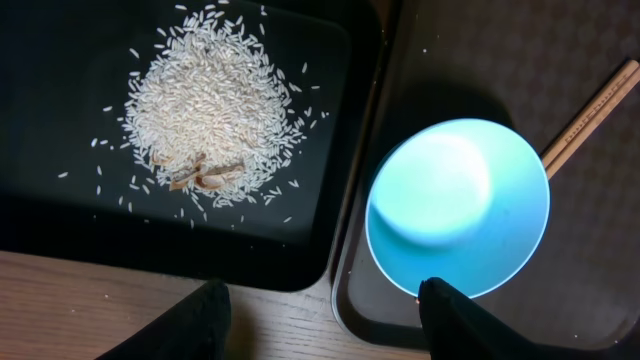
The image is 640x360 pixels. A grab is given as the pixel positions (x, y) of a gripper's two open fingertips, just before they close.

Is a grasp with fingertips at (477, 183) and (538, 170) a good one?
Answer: Yes

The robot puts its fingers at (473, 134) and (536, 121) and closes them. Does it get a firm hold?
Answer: No

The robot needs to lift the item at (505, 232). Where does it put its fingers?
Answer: [[444, 240], [452, 299]]

